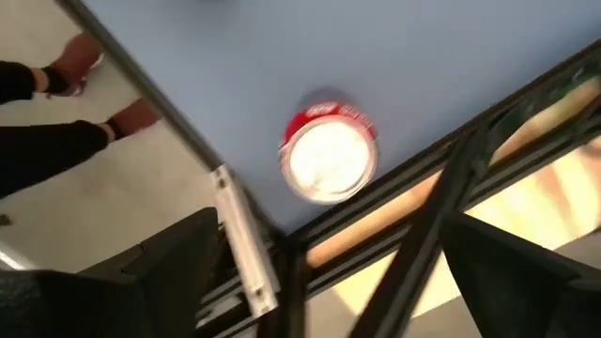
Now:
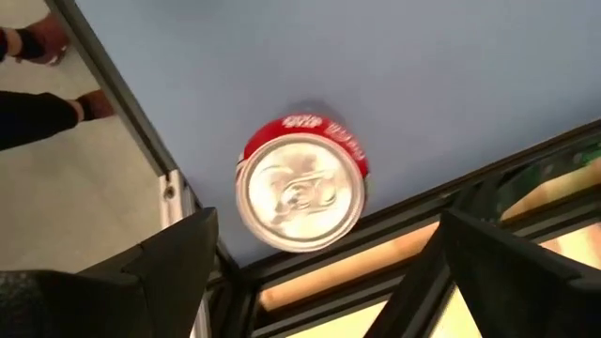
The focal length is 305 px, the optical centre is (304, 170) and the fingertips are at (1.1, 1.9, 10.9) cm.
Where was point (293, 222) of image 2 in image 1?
[327, 183]
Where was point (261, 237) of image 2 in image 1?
[306, 198]
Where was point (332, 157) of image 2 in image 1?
[348, 130]
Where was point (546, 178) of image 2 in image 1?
[528, 116]
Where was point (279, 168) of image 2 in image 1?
[311, 146]
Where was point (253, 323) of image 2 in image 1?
[305, 278]
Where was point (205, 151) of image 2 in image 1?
[244, 145]
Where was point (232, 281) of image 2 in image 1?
[283, 247]
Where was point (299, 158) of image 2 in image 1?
[324, 136]
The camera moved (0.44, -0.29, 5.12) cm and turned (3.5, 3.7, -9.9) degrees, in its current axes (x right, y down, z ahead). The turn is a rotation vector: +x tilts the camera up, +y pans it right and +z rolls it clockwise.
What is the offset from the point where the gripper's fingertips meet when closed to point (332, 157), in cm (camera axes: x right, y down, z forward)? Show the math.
Match in image 1: (348, 130)
Lens distortion: small
With the camera's turn undone = (348, 130) rotated by (-3.5, -3.7, 9.9) degrees = (332, 155)
Parallax in y = 155 - 157 = -2 px, too small to triangulate
Depth by eye ≈ 12.1 cm
Right of the camera = (x - centre x) * depth / focal length = (332 - 304) * 12.1 / 305 = 1.1 cm
Down from the camera = (y - centre y) * depth / focal length = (157 - 170) * 12.1 / 305 = -0.5 cm
From the fingertips = (right, down, depth) - fingertips = (1.1, -0.5, 12.1) - (1.1, 1.9, 10.9) = (0.0, -2.4, 1.2) cm
Between the fingers? no
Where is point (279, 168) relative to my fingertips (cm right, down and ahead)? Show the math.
Match in image 1: (311, 146)
Lens distortion: small
With the camera's turn undone = (311, 146) rotated by (-3.5, -3.7, 9.9) degrees = (294, 164)
Parallax in x = 294 - 279 = 15 px
Pixels from centre = 294 - 304 = -10 px
Depth = (focal length * move right - pixels from centre * move ahead) / parallax = (305 * 0.44 - (-10) * 5.12) / 15 = (134.2 - (-51.2)) / 15 = 185.4 / 15 = 12.4 cm
Right of the camera = (x - centre x) * depth / focal length = (279 - 304) * 12.4 / 305 = -1.0 cm
Down from the camera = (y - centre y) * depth / focal length = (168 - 170) * 12.4 / 305 = -0.1 cm
From the fingertips = (right, down, depth) - fingertips = (-1.0, -0.1, 12.4) - (1.1, 1.9, 10.9) = (-2.1, -2.0, 1.5) cm
Between the fingers? no
